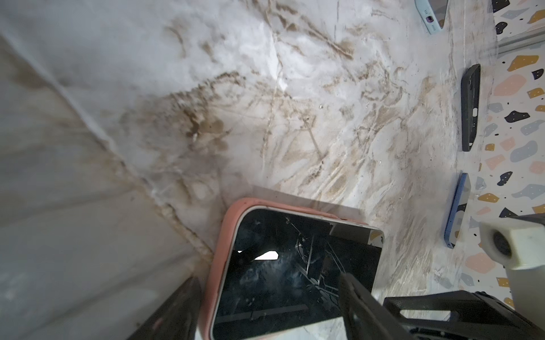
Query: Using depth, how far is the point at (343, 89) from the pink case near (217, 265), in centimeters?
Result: 14.7 centimeters.
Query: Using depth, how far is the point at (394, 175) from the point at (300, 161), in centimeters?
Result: 15.2 centimeters.
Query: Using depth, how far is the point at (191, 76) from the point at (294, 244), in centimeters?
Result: 9.8 centimeters.
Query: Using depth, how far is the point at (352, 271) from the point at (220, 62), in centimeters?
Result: 16.0 centimeters.
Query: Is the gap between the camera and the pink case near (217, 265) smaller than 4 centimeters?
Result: No.
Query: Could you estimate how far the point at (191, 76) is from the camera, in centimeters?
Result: 8.7 centimeters.
